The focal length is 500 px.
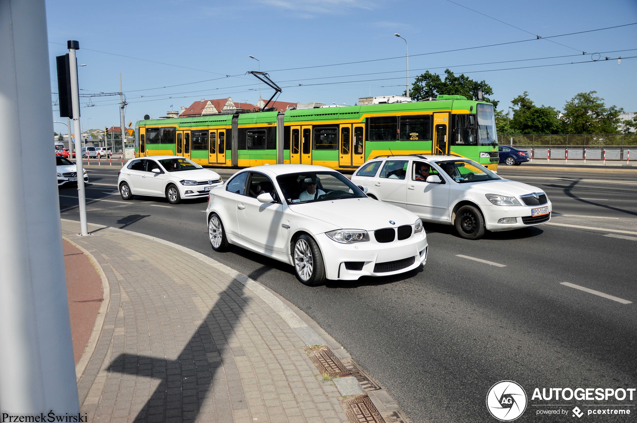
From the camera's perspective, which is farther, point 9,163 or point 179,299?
point 179,299

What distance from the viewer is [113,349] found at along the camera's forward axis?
4.40 m

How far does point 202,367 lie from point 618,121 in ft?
279

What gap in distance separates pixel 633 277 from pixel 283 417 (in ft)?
18.9

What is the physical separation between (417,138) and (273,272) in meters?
14.1

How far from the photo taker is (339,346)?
4707 mm

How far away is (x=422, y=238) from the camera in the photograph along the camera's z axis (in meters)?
6.86

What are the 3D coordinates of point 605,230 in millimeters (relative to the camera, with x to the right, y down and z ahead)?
(5900, 387, 10320)

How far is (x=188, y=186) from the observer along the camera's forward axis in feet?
53.2

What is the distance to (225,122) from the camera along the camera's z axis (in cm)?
2902

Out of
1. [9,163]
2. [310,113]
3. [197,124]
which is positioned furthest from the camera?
[197,124]

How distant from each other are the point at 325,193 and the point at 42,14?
5717 mm

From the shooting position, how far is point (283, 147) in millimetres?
25641

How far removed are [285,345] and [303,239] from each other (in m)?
2.26

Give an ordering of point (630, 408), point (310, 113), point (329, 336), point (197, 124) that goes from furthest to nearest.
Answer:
point (197, 124) → point (310, 113) → point (329, 336) → point (630, 408)

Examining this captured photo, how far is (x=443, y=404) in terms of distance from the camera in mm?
3654

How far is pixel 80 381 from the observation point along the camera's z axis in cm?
379

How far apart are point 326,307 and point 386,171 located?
6.18m

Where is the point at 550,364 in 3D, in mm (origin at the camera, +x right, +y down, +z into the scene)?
(1959, 1293, 4234)

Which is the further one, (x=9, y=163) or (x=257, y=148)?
(x=257, y=148)

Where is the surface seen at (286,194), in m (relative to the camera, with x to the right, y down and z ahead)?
(-0.47, -0.26, 7.42)

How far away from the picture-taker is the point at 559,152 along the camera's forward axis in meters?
46.0

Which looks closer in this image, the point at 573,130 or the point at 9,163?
the point at 9,163
